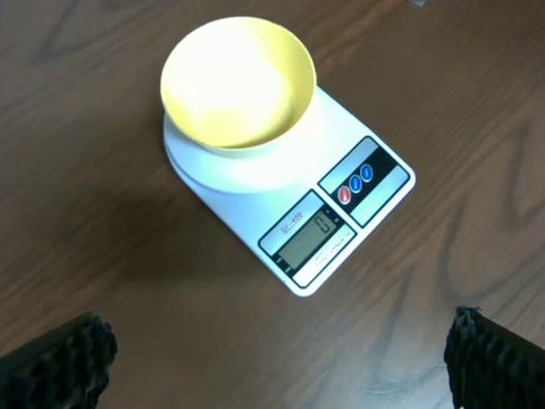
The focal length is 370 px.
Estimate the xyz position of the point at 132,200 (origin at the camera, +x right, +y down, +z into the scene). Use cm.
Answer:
(-12.9, -0.4, 34.4)

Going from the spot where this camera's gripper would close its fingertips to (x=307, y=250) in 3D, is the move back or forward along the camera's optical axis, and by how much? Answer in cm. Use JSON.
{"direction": "forward", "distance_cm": 21.2}

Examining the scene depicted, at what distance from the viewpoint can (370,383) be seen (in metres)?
0.291

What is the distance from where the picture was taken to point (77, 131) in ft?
1.208

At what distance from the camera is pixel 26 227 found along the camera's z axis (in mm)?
340

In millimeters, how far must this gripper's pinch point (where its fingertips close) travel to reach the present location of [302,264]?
211

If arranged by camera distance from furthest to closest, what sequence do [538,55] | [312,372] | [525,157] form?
1. [538,55]
2. [525,157]
3. [312,372]

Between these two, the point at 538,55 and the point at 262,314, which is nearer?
the point at 262,314

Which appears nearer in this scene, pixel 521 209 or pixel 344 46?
pixel 521 209

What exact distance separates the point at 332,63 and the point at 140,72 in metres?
0.200

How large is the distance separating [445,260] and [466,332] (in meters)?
0.249

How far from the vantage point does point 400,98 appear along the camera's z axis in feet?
1.207

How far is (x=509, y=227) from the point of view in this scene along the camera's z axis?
0.325 metres

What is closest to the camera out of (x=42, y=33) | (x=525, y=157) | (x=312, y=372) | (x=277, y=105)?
(x=312, y=372)

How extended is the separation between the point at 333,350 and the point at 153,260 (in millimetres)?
171

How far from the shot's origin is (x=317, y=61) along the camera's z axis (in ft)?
1.258

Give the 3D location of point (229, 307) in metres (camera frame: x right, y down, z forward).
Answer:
(-0.036, 0.087, 0.312)

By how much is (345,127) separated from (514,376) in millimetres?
282

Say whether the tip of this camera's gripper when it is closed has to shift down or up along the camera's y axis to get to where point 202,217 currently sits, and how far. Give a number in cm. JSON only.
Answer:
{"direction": "up", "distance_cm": 2.2}

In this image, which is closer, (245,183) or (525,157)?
(245,183)

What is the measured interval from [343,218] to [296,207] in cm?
4.1

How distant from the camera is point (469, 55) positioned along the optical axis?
0.381 meters

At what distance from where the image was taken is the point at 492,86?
36.9cm

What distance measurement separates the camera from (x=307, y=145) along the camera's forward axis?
0.321 meters

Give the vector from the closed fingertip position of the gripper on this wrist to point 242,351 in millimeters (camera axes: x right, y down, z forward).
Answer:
(-26, 86, 206)

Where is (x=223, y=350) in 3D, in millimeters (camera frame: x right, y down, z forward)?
(-40, 120, 302)

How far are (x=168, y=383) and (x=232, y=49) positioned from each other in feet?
0.918
